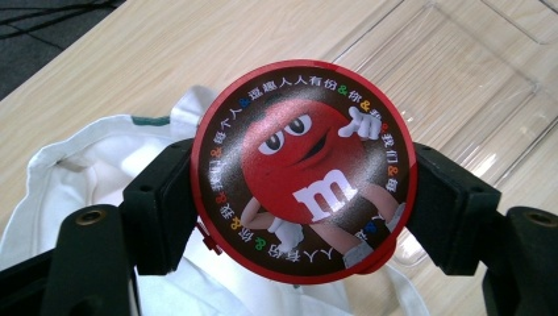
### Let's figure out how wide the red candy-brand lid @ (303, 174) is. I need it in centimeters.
Looks like 6.7 centimeters.

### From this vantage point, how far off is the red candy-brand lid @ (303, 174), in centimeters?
Around 8.4 centimeters.

